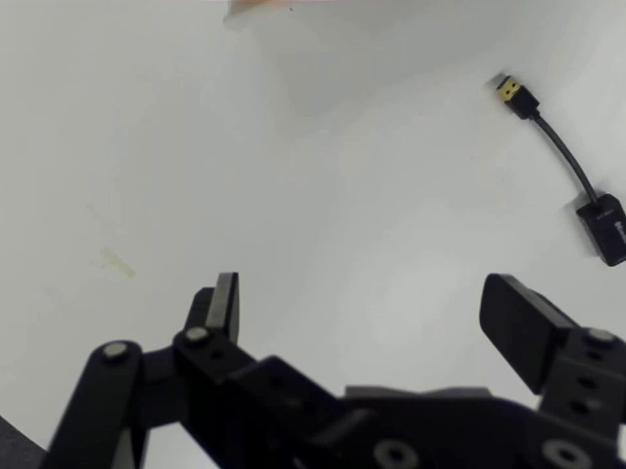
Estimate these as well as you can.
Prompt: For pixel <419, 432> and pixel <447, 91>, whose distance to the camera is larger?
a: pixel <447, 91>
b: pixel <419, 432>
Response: a: pixel <447, 91>

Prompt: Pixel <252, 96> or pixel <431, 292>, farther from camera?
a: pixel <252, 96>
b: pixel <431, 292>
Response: b: pixel <431, 292>

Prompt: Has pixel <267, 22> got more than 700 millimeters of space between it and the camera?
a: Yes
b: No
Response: b: No

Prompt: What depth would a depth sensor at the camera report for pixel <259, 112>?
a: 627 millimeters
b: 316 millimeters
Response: b: 316 millimeters

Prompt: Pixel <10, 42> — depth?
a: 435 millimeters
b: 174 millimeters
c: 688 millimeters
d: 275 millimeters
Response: d: 275 millimeters

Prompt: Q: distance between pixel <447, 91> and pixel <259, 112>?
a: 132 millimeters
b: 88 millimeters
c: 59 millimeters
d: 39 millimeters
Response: a: 132 millimeters

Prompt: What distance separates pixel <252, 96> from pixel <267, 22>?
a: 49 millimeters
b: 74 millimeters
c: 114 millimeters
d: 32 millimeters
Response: a: 49 millimeters

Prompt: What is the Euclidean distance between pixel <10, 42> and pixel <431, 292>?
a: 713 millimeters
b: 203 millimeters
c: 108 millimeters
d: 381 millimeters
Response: d: 381 millimeters

